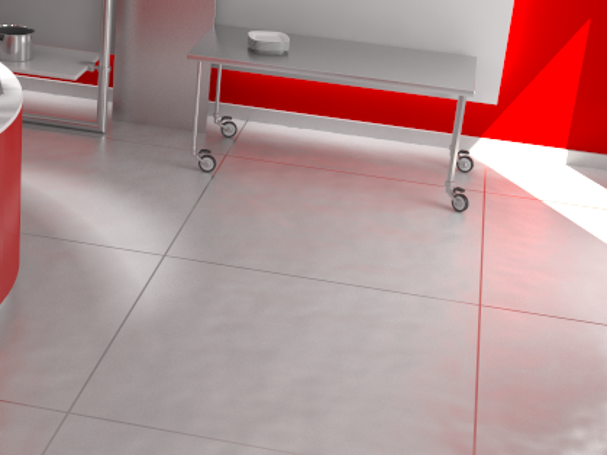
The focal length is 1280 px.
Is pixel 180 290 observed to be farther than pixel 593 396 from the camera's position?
Yes

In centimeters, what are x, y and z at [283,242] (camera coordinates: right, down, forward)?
(-10, 8, 644)

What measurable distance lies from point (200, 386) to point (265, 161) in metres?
2.64

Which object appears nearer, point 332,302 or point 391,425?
point 391,425

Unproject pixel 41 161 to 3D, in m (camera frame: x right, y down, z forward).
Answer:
(-1.47, -0.37, 7.13)

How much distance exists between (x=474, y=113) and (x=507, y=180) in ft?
1.85

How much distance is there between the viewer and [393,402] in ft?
16.8

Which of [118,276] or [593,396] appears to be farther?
[118,276]

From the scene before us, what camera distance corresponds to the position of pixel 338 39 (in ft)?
24.7

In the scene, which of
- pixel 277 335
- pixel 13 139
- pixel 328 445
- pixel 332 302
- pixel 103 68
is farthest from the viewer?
pixel 103 68

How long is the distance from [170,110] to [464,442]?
11.8ft

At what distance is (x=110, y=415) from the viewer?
4.79 metres

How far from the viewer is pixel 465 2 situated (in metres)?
7.40

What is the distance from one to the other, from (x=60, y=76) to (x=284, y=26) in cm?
136

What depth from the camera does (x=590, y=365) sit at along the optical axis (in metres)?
5.57

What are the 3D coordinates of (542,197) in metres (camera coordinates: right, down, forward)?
(1.35, -0.17, 7.39)

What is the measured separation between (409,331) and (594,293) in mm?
1096

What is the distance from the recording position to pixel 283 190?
709 centimetres

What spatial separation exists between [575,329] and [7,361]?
2529 millimetres

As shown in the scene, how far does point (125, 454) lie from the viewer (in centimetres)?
456

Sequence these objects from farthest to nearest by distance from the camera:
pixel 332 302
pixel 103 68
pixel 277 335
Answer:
pixel 103 68, pixel 332 302, pixel 277 335

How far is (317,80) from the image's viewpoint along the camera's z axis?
7.70m

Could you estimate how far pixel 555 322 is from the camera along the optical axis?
19.4 ft
